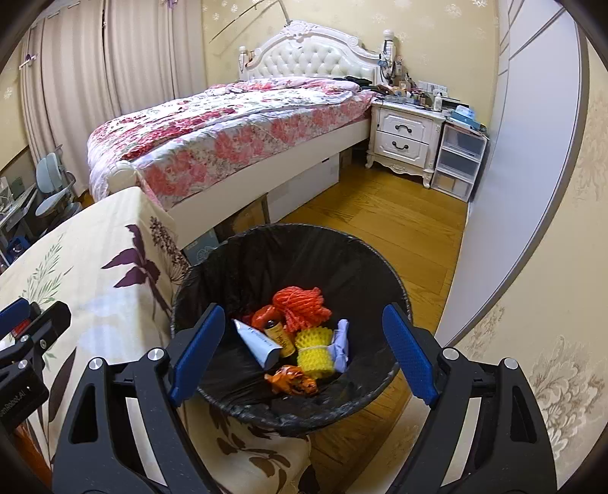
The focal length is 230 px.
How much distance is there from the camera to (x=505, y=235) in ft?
1.321

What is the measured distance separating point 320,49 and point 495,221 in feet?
6.919

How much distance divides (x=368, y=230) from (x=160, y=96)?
2880mm

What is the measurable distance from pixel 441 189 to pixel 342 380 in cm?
170.3

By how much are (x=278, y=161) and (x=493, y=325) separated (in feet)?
3.251

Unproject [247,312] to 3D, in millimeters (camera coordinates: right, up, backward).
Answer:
(-87, -101, -341)

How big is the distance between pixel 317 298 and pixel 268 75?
2684mm

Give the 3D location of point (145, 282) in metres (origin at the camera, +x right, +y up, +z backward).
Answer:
(-0.176, -0.041, -0.215)

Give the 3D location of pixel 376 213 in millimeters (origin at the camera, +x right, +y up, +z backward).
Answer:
(417, 186, -1317)

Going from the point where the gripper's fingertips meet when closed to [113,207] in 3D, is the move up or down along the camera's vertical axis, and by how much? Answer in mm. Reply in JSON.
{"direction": "up", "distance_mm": 101}

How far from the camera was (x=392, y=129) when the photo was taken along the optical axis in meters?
1.439

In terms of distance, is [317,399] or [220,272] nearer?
[317,399]

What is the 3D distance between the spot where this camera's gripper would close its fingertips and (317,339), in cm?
18.7

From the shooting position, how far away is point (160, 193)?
0.623 metres

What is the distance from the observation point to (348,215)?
1.305m

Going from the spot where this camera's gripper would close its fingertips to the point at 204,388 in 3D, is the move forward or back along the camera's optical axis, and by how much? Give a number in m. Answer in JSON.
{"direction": "forward", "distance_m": 0.044}

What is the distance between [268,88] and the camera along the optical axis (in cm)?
146.9

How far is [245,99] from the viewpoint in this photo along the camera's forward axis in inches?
39.59

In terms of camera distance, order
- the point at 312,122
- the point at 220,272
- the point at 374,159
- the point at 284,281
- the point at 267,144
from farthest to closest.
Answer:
the point at 374,159 → the point at 312,122 → the point at 267,144 → the point at 284,281 → the point at 220,272

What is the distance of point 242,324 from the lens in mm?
305

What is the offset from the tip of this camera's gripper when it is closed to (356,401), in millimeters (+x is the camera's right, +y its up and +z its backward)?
(43, -95, -33)

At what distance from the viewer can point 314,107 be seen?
1.037m

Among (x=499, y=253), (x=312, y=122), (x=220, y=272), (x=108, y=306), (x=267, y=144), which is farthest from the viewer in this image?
(x=312, y=122)

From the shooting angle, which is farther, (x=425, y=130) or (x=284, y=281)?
(x=425, y=130)

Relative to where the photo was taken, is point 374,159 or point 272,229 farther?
point 374,159

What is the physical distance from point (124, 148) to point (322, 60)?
1.960m

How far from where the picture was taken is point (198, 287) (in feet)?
0.922
